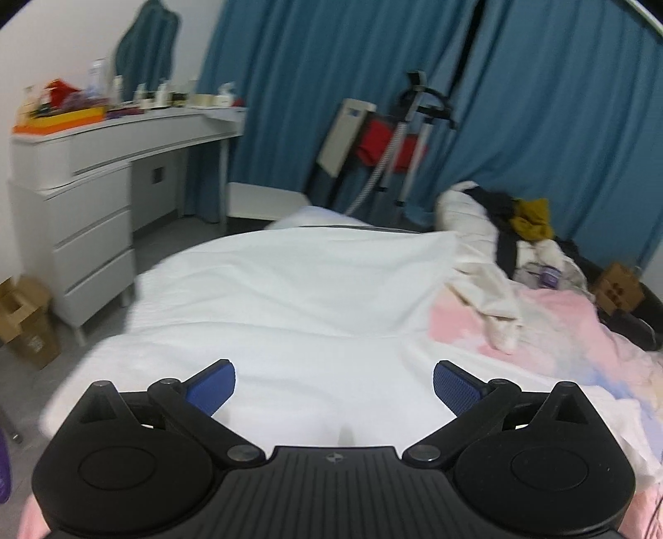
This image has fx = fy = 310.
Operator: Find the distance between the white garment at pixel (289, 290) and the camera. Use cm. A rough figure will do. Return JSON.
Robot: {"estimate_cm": 46}
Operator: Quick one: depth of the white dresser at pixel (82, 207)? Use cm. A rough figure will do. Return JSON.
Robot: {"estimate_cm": 74}
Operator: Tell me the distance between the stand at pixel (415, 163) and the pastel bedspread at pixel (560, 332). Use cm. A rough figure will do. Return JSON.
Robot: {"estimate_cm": 102}
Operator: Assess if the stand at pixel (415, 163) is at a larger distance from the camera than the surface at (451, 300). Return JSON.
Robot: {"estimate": true}
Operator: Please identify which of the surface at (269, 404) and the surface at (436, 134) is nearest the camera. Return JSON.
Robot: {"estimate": "surface at (269, 404)"}
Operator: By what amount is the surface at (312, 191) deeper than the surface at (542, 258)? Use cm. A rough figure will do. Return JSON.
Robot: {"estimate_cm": 45}
